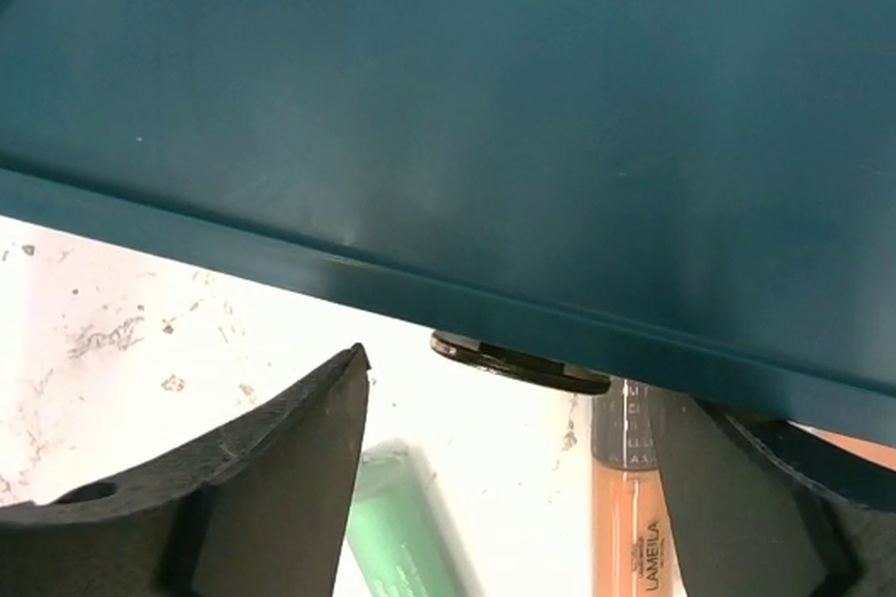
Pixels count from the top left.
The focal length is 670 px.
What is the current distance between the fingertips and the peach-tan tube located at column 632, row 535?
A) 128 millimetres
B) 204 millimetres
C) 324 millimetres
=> A
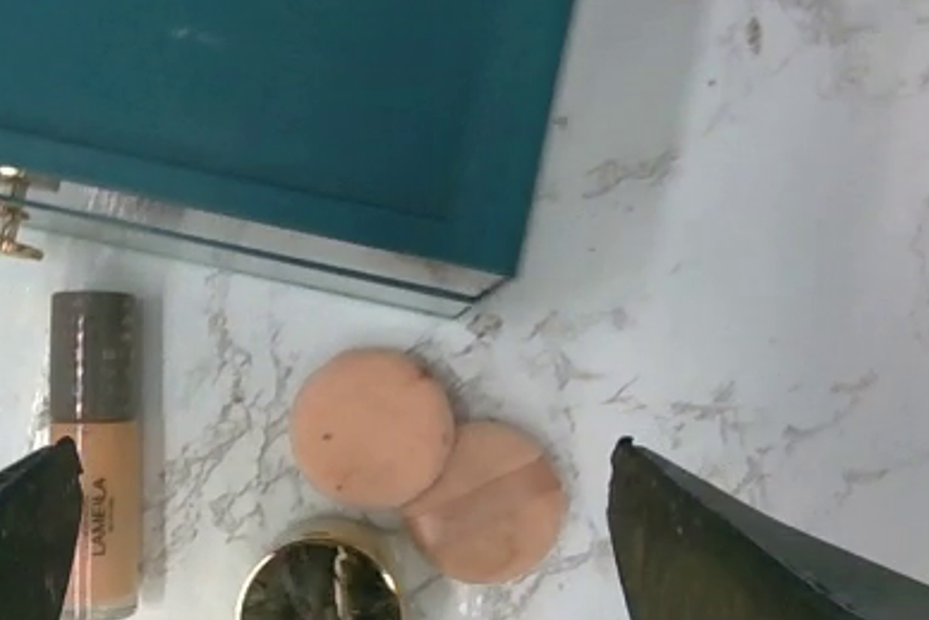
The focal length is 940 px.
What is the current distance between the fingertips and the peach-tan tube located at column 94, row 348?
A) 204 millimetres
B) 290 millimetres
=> A
